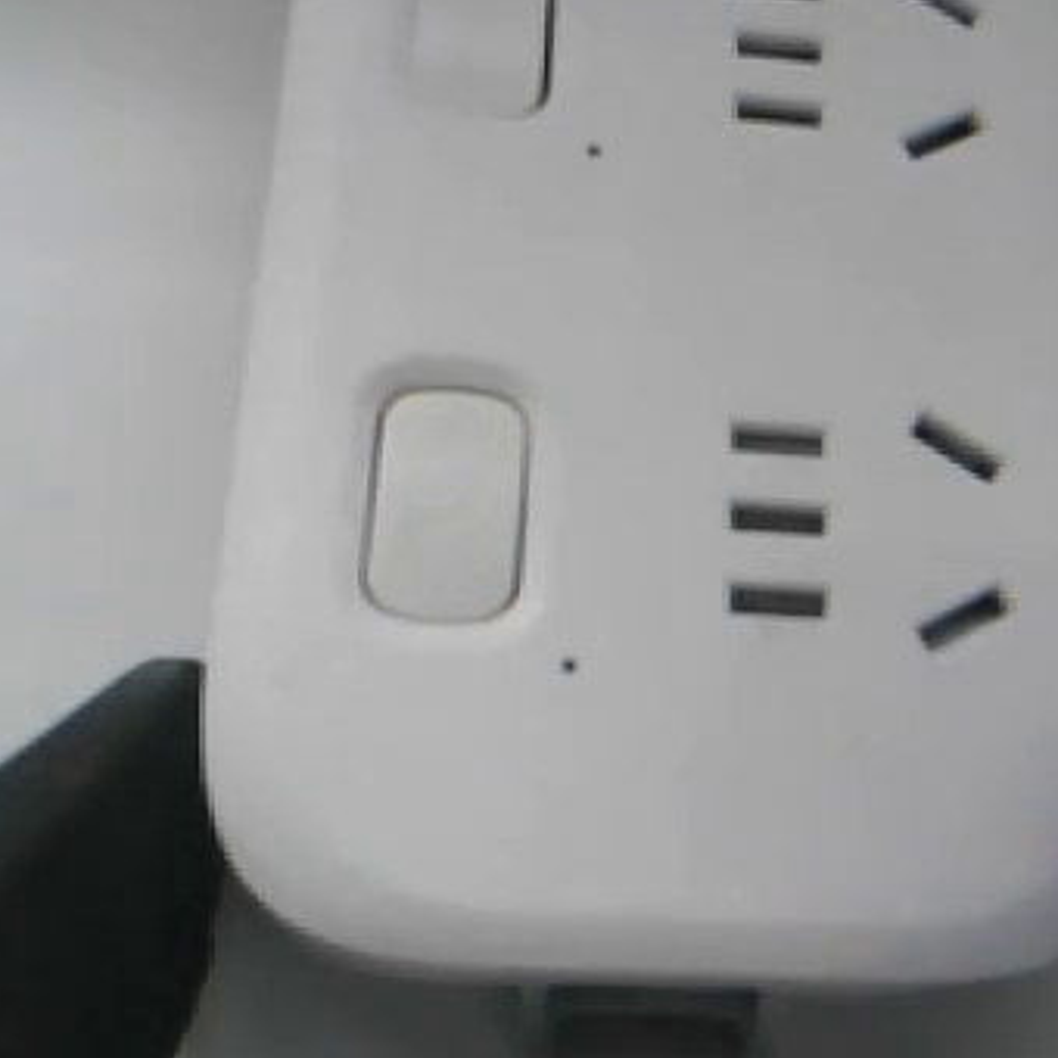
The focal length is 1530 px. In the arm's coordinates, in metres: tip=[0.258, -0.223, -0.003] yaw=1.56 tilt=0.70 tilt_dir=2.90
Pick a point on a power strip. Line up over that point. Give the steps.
Power strip: pixel (683, 633)
Going straight down, the gripper lands at: (688, 823)
Offset right in the picture ≈ -0.003 m
Offset up in the picture ≈ 0.013 m
Picture right, in the arm's axes = (cos(yaw), sin(yaw)) = (cos(1.56), sin(1.56)) = (0.011, 1.000)
Picture up, in the arm's axes = (-sin(yaw), cos(yaw)) = (-1.000, 0.011)
Move = offset right × picture right + offset up × picture up = -0.003 × (0.011, 1.000) + 0.013 × (-1.000, 0.011) = (-0.013, -0.003) m
New position = tip + move = (0.258, -0.223) + (-0.013, -0.003) = (0.245, -0.226) m
Distance to move = √((-0.013)² + (-0.003)²) = 0.013 m
Already lined up (within 0.02 m)? 0.013 < 0.02, so yes
